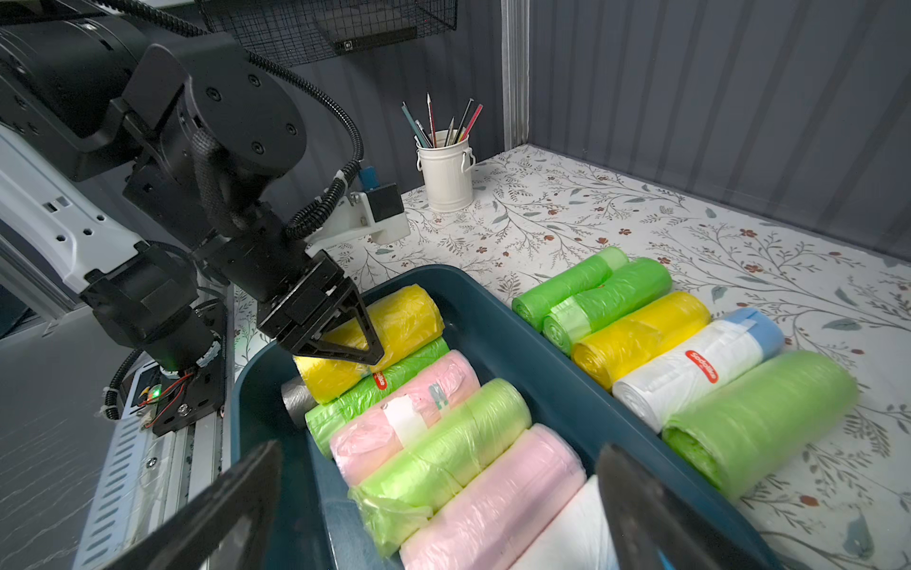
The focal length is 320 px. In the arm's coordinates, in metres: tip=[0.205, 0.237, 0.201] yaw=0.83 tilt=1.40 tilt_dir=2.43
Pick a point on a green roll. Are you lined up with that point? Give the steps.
Green roll: pixel (355, 399)
Where the gripper would land if lowered vertically: below the image
Gap right in the image ≈ -0.099 m
Gap up in the image ≈ 0.123 m
Image right, in the arm's axes = (cos(yaw), sin(yaw)) = (cos(0.83), sin(0.83)) = (0.675, 0.738)
Image up, in the arm's axes = (-sin(yaw), cos(yaw)) = (-0.738, 0.675)
Move = gap right · image right + gap up · image up = -0.099 · (0.675, 0.738) + 0.123 · (-0.738, 0.675) = (-0.158, 0.010) m
New position = tip + move = (0.205, 0.237) + (-0.158, 0.010) = (0.047, 0.247) m
Distance to move = √((-0.158)² + 0.010²) = 0.158 m
Lined up (within 0.02 m)? 0.158 ≥ 0.02, so no
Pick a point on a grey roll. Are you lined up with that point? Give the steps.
Grey roll: pixel (295, 399)
Where the gripper would land if lowered vertically: below the image
Gap right in the image ≈ -0.160 m
Gap up in the image ≈ 0.131 m
Image right, in the arm's axes = (cos(yaw), sin(yaw)) = (cos(0.83), sin(0.83)) = (0.675, 0.738)
Image up, in the arm's axes = (-sin(yaw), cos(yaw)) = (-0.738, 0.675)
Move = gap right · image right + gap up · image up = -0.160 · (0.675, 0.738) + 0.131 · (-0.738, 0.675) = (-0.205, -0.030) m
New position = tip + move = (0.205, 0.237) + (-0.205, -0.030) = (0.000, 0.207) m
Distance to move = √((-0.205)² + (-0.030)²) = 0.207 m
Lined up (within 0.02 m)? 0.207 ≥ 0.02, so no
